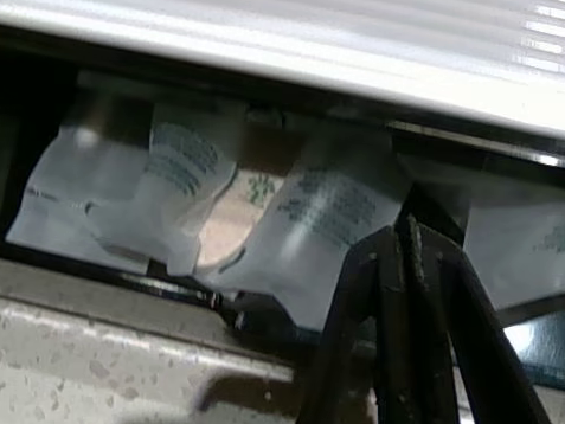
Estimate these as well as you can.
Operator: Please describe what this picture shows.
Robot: A dark gripper is positioned over a narrow, dark compartment containing translucent packets with green printing, between a ridged white surface and a speckled pale surface.
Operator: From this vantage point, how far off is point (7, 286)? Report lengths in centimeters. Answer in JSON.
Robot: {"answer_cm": 21}
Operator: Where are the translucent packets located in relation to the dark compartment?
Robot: The translucent packets are in the dark compartment.
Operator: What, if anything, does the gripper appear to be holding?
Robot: The gripper does not appear to be holding anything.
